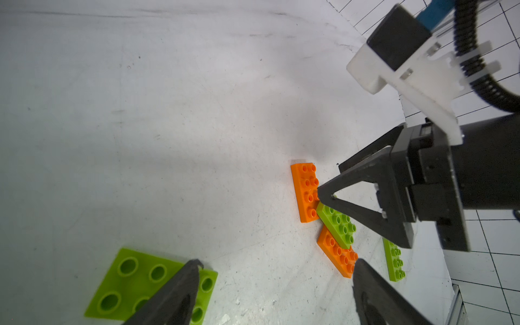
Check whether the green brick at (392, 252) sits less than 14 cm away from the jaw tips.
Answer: no
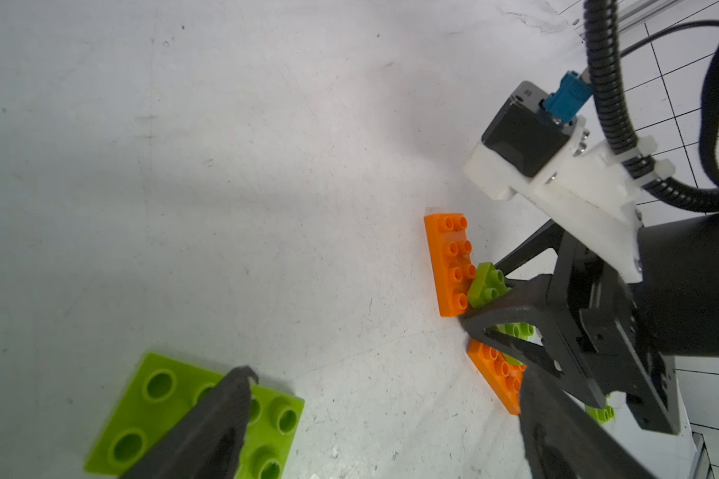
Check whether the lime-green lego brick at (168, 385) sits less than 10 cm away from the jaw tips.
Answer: yes
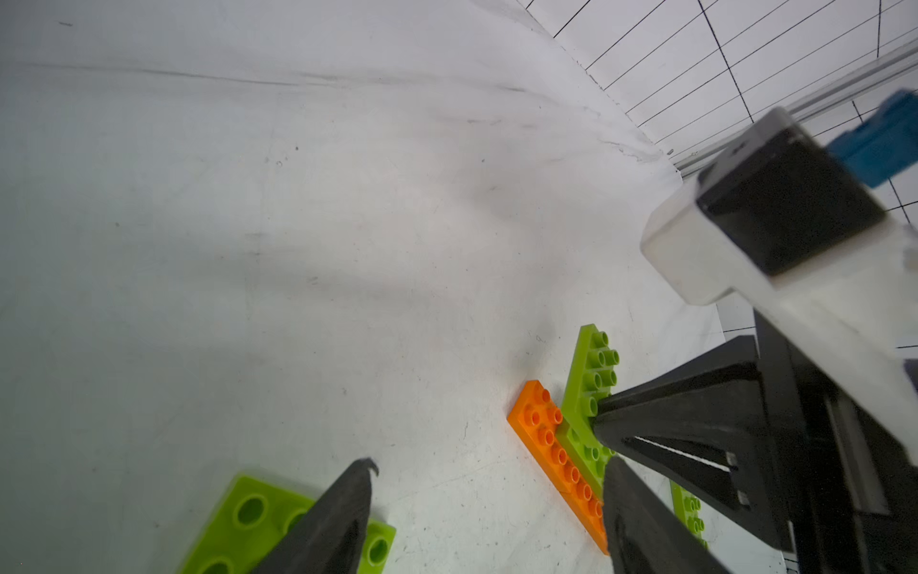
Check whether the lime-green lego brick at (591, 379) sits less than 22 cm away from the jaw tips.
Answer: yes
